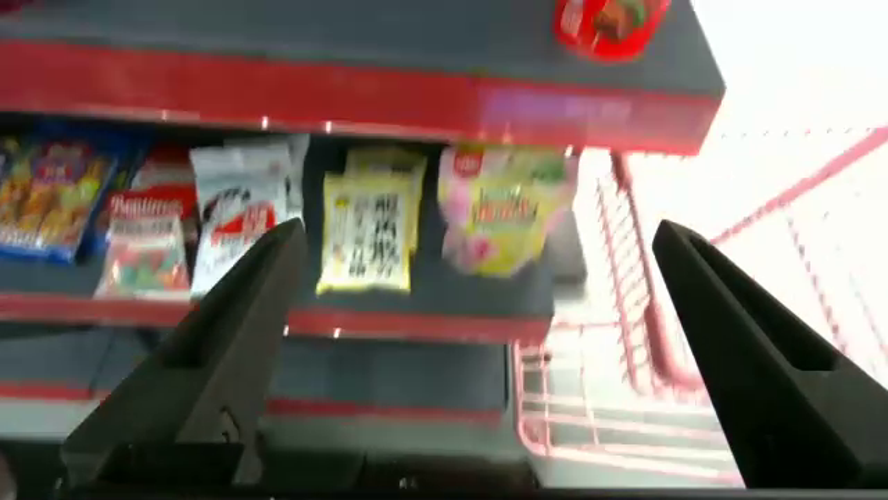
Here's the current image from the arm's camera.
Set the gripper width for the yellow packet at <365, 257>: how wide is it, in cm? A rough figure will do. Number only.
12
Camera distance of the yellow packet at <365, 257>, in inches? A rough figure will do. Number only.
26
